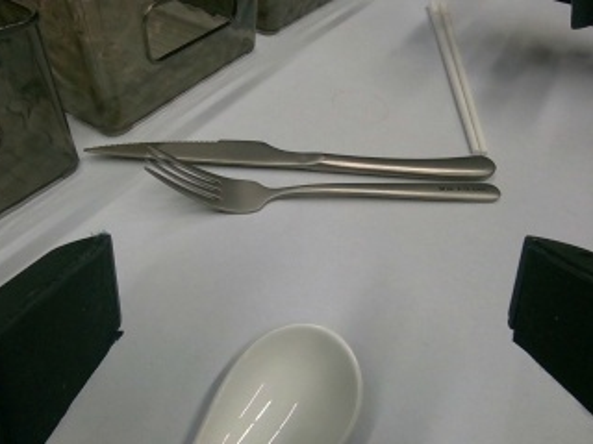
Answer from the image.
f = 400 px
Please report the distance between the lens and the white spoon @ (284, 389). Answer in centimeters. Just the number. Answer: 14.7
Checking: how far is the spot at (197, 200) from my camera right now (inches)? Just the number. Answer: 7.7
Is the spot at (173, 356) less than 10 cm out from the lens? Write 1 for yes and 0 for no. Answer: 0
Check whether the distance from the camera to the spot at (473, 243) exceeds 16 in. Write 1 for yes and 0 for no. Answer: 0
